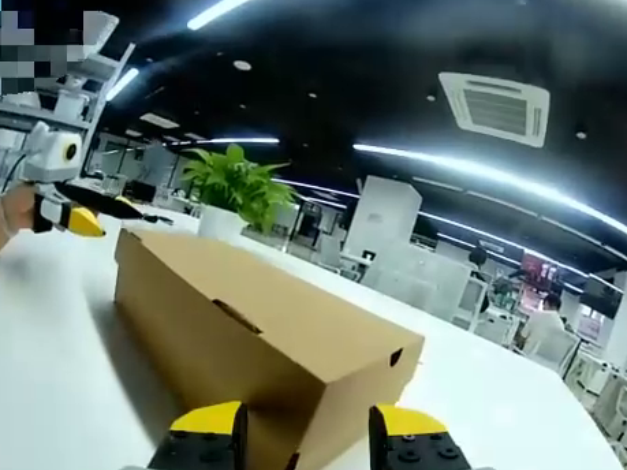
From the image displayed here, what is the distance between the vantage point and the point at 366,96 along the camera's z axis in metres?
2.98

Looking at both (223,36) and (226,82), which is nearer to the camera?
(223,36)

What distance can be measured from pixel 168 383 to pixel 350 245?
4.76 m

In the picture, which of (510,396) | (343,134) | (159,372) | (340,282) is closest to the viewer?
(159,372)

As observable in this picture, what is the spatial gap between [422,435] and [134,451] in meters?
0.15

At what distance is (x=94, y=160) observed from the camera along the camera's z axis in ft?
14.63

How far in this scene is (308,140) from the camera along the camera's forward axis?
4.74m

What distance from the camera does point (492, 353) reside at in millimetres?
651

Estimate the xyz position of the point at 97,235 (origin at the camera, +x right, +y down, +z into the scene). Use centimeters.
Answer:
(-24.4, -0.9, 25.9)

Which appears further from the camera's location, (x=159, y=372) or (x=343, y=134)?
(x=343, y=134)

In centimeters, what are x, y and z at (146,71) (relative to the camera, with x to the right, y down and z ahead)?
(-245.2, -262.9, 332.2)

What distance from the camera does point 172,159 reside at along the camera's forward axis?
510.2cm

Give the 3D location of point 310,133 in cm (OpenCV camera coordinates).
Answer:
(-2.8, -166.3, 445.9)

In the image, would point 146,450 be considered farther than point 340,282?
No

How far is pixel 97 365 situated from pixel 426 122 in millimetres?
3522

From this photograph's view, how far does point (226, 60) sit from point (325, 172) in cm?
277.1

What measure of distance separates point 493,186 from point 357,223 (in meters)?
2.41

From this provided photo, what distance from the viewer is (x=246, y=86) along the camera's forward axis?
11.452ft

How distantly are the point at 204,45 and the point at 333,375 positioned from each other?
144.64 inches

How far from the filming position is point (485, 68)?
176.8cm

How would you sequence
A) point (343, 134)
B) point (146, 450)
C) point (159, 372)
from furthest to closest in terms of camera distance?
point (343, 134), point (159, 372), point (146, 450)

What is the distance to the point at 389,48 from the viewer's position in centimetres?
208.0

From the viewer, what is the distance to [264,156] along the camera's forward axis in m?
5.31
